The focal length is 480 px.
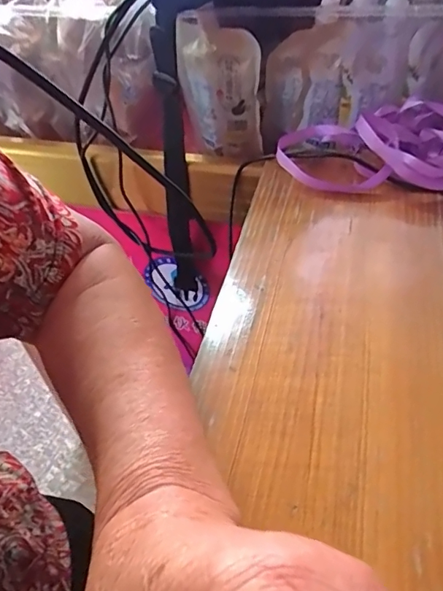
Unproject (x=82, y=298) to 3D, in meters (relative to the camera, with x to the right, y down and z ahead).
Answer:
(-0.070, 0.003, 0.249)

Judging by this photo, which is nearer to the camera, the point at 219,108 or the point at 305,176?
the point at 305,176

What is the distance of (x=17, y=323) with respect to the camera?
0.858ft

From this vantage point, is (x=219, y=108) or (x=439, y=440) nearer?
(x=439, y=440)

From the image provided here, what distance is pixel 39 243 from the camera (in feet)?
0.805

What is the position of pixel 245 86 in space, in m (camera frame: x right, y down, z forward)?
(0.024, -0.195, 0.469)

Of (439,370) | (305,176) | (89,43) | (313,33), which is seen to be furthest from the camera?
(89,43)

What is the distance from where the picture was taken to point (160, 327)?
0.828 feet

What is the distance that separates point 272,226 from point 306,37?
20.2 centimetres

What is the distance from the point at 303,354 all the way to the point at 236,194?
276mm

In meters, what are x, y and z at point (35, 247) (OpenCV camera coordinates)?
(-0.091, -0.022, 0.244)

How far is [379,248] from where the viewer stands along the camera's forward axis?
325mm

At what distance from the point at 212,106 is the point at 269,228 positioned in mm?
198

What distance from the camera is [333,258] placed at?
1.064 feet

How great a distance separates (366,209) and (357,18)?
16.7 centimetres

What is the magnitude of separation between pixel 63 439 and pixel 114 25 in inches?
35.44

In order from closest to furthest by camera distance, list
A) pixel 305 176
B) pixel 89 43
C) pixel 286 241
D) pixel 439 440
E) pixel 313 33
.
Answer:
1. pixel 439 440
2. pixel 286 241
3. pixel 305 176
4. pixel 313 33
5. pixel 89 43

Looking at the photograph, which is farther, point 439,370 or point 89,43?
point 89,43

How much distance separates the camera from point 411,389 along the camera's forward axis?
235 millimetres

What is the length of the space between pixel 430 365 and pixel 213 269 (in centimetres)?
36.0

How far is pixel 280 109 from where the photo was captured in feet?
1.650

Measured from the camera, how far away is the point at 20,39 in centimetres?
53.7

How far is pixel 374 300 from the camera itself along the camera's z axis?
28.7 centimetres
